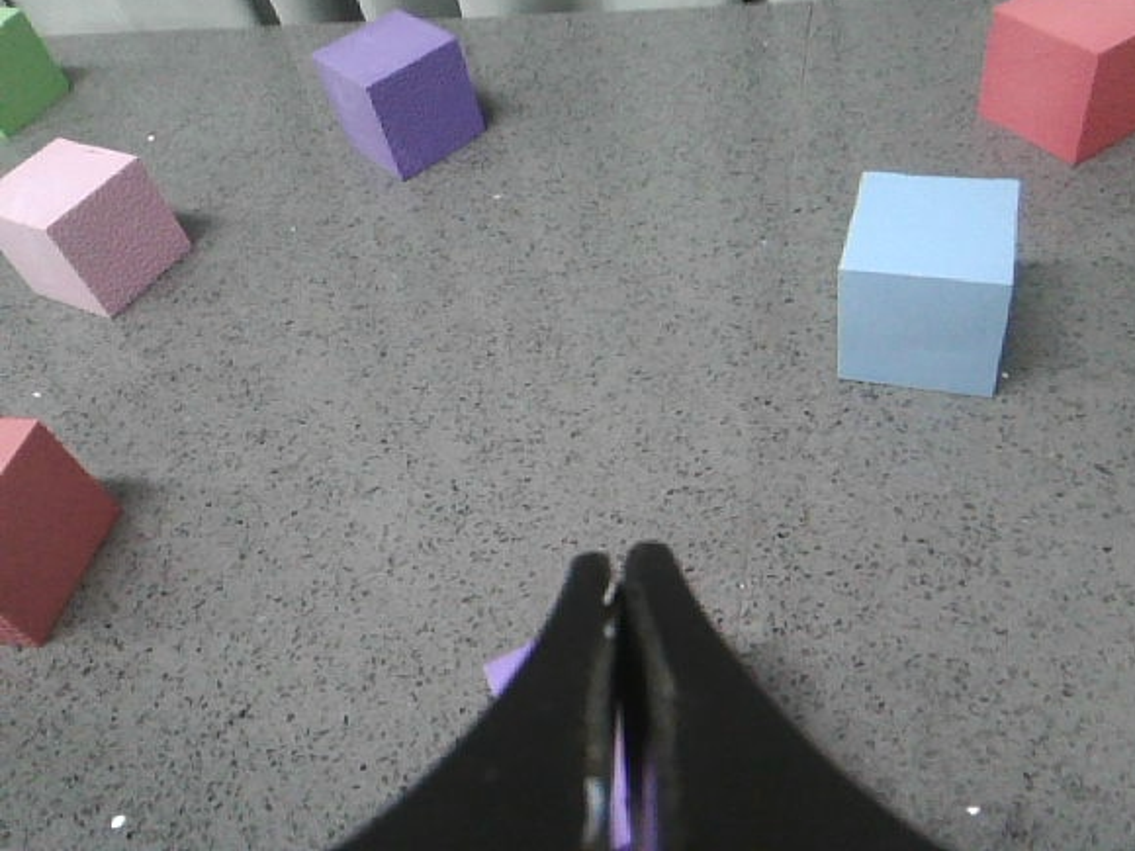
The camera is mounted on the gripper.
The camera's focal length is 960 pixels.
Would you mind estimating how wide the purple cube at <398, 87> is?
A) 661 mm
B) 78 mm
C) 159 mm
D) 324 mm
B) 78 mm

In three-dimensional space, how far apart are the purple cube at <398, 87> and the red block at <1085, 47>?
A) 331 mm
B) 225 mm
A) 331 mm

If I'm looking through this camera, how far away is the red block at <1085, 47>?
A) 203 mm
B) 427 mm
B) 427 mm

